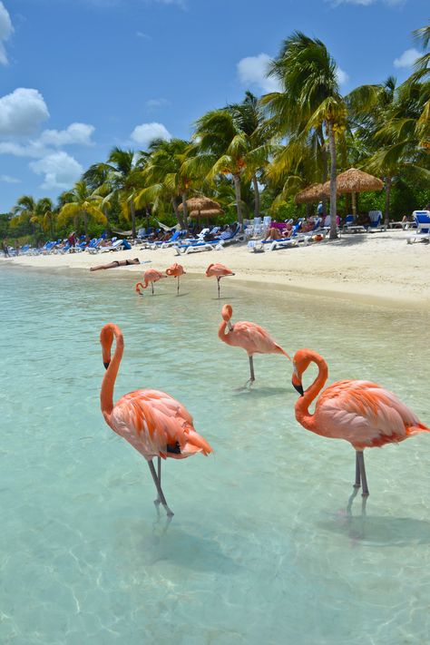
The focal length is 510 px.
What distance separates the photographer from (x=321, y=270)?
18.8 metres

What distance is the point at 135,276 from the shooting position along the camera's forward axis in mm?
25859

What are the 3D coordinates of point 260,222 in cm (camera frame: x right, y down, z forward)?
(271, -590, 2997)

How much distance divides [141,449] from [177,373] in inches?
157

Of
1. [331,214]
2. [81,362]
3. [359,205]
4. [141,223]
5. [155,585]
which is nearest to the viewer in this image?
[155,585]

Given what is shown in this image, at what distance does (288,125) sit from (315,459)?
905 inches

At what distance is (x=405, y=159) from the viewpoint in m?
26.6

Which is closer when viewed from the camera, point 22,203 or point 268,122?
point 268,122

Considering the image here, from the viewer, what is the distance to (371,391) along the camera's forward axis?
391 cm

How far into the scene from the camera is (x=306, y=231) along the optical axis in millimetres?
28031

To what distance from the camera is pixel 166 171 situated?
120ft

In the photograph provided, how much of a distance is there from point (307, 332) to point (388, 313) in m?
2.69

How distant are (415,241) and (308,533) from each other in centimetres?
1771

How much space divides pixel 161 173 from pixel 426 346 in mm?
30853

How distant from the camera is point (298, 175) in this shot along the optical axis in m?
35.9

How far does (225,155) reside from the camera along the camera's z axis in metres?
28.0

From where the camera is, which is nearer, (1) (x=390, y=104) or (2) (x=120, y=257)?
(1) (x=390, y=104)

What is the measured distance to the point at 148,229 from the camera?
153ft

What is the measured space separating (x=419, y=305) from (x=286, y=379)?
640 cm

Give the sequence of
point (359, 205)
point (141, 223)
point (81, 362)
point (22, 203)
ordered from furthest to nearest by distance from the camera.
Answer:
point (22, 203), point (141, 223), point (359, 205), point (81, 362)

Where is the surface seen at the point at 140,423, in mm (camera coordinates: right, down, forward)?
(-557, 749, 3768)

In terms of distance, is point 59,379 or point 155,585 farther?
point 59,379

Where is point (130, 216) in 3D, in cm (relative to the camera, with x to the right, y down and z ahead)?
(-905, -1132, 5403)
